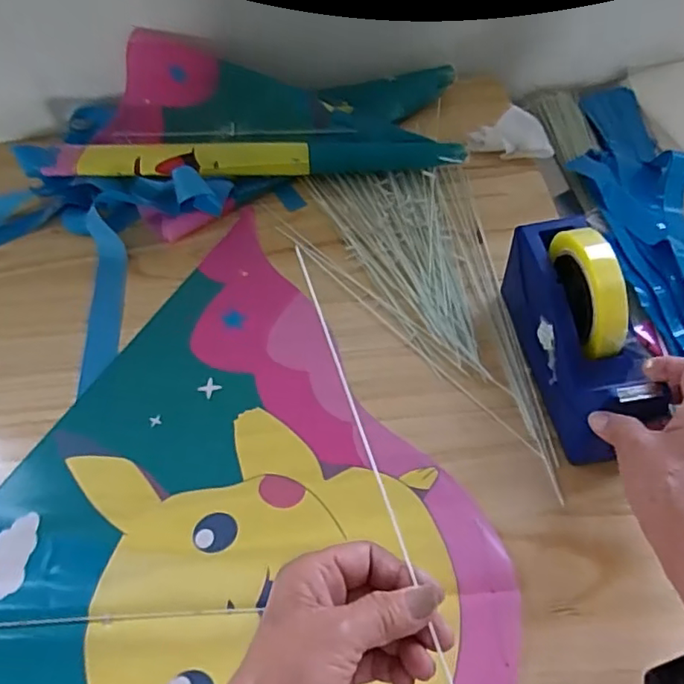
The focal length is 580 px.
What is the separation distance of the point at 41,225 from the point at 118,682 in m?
0.545

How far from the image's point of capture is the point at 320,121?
0.730 metres

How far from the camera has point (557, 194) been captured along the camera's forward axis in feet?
2.551

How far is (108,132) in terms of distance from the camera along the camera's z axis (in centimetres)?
81.7

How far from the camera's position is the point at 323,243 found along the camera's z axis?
0.678 m

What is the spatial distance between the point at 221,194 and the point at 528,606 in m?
0.545

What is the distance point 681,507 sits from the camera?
338 millimetres

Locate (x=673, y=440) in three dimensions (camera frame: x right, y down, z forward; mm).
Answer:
(204, 61, 360)

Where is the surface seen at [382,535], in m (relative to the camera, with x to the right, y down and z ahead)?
(0.033, 0.159, 0.480)

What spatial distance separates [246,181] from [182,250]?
118 millimetres

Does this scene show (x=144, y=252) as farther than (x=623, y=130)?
No

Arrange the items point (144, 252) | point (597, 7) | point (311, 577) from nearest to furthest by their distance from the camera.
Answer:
point (311, 577)
point (144, 252)
point (597, 7)

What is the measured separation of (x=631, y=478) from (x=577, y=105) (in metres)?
0.666

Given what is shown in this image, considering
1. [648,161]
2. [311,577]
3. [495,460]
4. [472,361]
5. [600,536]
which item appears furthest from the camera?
[648,161]

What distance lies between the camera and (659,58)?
0.878m

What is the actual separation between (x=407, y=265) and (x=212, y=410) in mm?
254

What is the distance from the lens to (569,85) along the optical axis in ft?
2.862

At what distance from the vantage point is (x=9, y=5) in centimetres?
138.8

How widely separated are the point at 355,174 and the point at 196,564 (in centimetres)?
49.1

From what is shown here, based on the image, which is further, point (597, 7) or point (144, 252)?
point (597, 7)

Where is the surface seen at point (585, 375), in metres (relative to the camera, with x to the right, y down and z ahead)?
(0.198, 0.028, 0.475)

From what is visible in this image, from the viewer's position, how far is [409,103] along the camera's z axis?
78.1cm

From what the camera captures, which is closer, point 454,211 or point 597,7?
point 454,211
